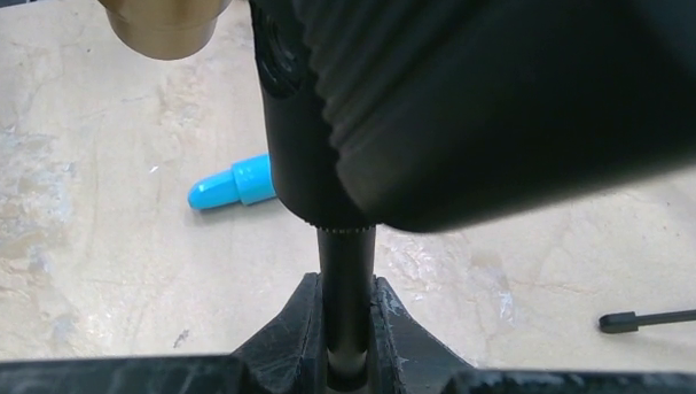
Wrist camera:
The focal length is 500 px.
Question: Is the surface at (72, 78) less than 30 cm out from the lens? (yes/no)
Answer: no

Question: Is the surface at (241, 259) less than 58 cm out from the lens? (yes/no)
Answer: yes

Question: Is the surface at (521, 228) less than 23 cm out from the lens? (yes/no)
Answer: no

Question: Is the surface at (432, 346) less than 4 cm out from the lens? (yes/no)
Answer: no

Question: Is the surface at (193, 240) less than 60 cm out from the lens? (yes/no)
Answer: yes

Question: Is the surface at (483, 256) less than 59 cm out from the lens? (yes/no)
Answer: yes

